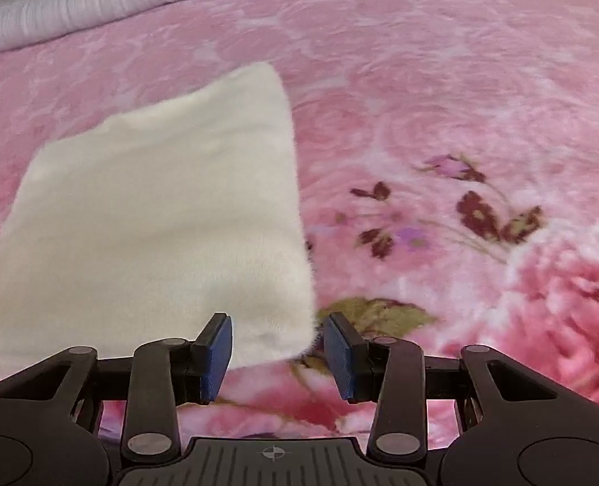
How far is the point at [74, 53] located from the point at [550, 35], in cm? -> The direct distance between the point at [74, 53] and the point at [550, 35] works out to 87.5 centimeters.
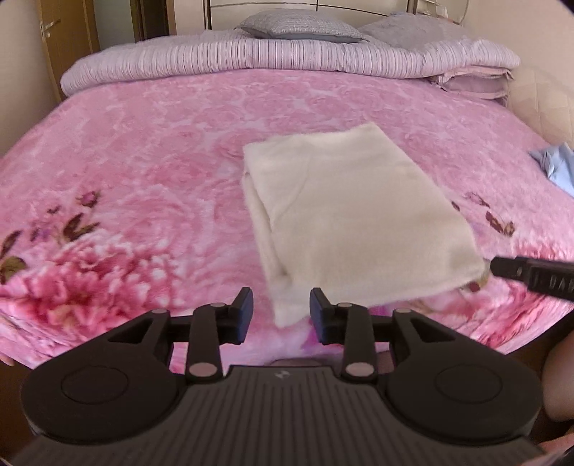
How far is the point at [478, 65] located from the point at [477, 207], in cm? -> The direct distance between the point at [478, 65] and the point at [477, 207] works out to 87.6 centimeters.
